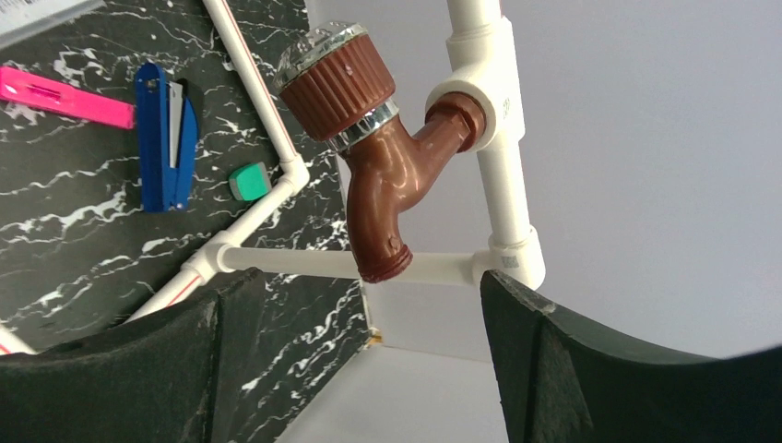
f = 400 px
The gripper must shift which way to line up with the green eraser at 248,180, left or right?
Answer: Left!
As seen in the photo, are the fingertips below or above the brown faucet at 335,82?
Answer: The fingertips appear below the brown faucet at 335,82 in the photo.
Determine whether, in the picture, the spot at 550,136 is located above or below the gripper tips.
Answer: In the picture, the spot at 550,136 is above the gripper tips.
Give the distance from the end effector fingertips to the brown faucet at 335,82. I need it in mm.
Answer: 68 mm away.
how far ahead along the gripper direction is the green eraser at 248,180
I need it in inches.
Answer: About 11.9 in along the axis.
